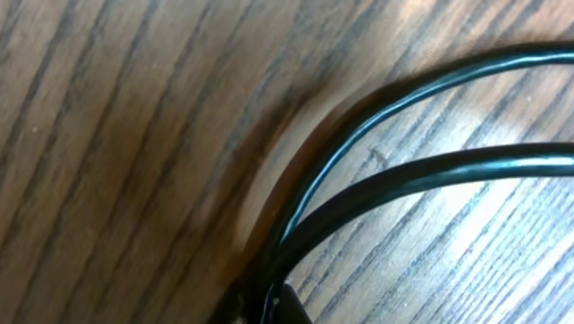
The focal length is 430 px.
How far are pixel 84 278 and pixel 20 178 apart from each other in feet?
0.082

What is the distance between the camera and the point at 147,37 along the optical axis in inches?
3.13

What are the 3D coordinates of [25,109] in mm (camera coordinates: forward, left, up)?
(80, 50, 10)

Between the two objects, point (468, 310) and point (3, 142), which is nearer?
point (3, 142)

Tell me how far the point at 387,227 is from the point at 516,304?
0.040 meters

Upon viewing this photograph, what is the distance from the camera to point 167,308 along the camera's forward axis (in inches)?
3.77

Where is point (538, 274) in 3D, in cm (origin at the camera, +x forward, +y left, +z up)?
(10.5, -6.0, -2.7)

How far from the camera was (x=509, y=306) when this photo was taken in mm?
107

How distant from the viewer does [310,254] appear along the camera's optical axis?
9.6 centimetres

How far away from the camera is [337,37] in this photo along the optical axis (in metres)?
0.084

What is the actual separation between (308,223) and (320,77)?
0.030m

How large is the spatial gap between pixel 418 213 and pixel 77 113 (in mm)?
74

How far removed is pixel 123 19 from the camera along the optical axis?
0.256ft

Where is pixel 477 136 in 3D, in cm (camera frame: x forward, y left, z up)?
(9.3, -4.1, 0.6)

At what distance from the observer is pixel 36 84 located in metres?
0.079

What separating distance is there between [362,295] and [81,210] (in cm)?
6.5

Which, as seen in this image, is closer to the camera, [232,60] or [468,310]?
[232,60]

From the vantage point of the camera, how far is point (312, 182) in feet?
0.298

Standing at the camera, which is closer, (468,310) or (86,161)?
(86,161)

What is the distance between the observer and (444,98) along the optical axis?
0.295 ft

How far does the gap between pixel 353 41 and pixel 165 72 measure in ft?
0.122
